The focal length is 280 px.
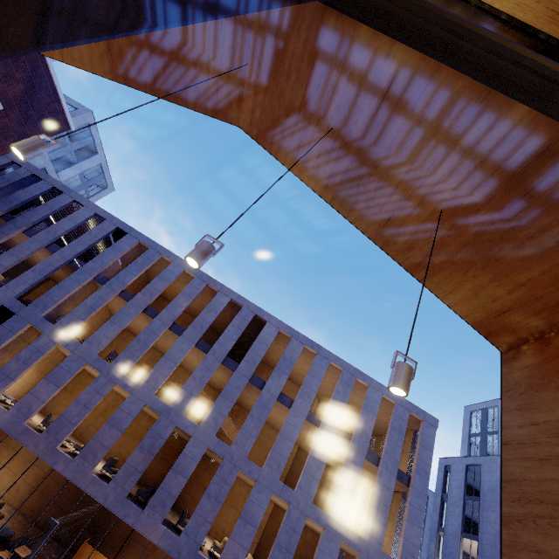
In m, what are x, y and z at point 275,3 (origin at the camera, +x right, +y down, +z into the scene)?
(-0.02, -1.39, 1.40)

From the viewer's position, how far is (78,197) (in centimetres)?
2092

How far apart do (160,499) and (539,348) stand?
1584cm

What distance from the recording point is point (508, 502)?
119 inches

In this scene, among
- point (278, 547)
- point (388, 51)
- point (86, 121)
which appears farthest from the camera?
point (86, 121)

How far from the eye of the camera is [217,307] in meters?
18.9

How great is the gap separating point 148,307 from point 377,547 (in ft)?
59.6

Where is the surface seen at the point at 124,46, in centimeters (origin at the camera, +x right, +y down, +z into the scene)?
(-286, -429, 515)

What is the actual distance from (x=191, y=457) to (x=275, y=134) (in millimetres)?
15261

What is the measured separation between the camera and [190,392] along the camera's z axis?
51.4 ft

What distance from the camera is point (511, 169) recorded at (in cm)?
317

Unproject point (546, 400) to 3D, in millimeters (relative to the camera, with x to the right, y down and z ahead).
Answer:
(3110, 1410, 3258)

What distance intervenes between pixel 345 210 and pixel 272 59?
274 cm

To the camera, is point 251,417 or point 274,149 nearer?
point 274,149

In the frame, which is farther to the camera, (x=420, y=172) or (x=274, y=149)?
(x=274, y=149)

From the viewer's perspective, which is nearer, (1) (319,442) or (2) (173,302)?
(1) (319,442)

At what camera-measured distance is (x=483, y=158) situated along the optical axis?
330cm

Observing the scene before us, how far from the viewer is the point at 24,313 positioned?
51.6 feet

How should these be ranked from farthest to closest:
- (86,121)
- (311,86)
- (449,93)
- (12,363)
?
(86,121)
(12,363)
(311,86)
(449,93)

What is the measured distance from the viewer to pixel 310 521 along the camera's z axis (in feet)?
48.9

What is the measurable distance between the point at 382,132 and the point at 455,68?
2425mm

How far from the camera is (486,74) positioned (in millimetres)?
1636

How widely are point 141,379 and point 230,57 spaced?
53.6 ft
